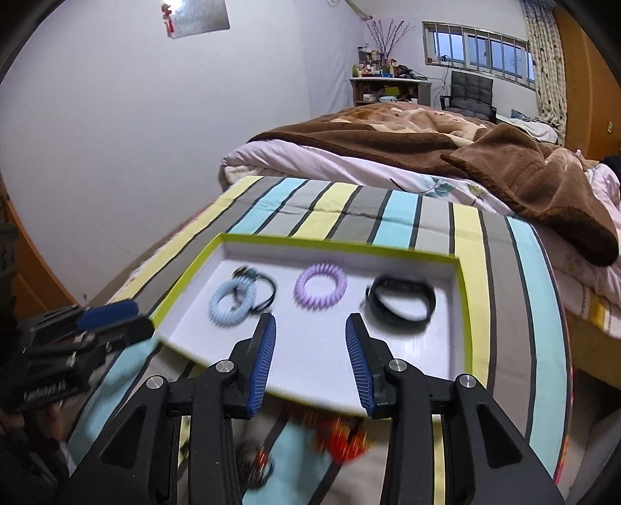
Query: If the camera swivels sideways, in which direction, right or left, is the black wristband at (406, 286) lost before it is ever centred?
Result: Left.
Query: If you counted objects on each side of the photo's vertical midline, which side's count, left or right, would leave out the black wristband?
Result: Left.
